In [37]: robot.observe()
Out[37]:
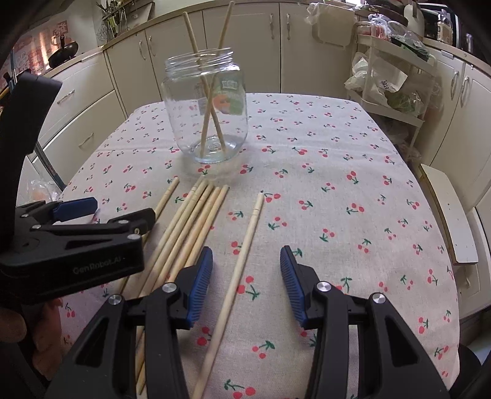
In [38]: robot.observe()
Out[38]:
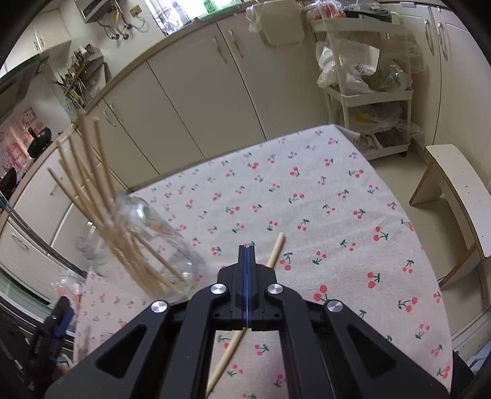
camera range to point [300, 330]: 2.1 inches
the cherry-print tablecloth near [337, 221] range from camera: 6.8 inches
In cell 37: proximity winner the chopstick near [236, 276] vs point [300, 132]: the chopstick near [236, 276]
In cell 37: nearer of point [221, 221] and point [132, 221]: point [132, 221]
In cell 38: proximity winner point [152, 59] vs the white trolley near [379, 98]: the white trolley near [379, 98]
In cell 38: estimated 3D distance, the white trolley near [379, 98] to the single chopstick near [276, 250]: 27.1 inches
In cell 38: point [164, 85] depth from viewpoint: 28.2 inches
